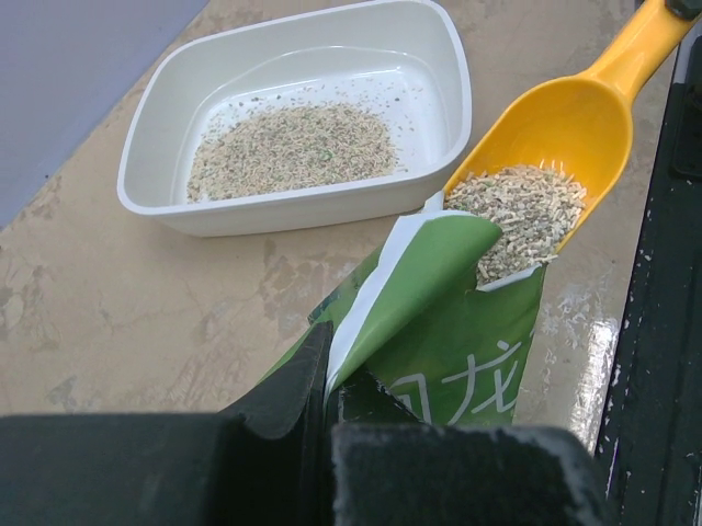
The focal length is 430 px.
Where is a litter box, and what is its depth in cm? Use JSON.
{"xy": [388, 57], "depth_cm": 53.3}
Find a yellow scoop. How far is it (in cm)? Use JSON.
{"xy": [572, 125], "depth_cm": 19.6}
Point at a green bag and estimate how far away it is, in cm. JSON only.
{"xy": [444, 340], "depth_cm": 15.5}
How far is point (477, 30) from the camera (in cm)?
55.7
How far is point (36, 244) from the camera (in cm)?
52.2
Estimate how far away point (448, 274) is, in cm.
10.6
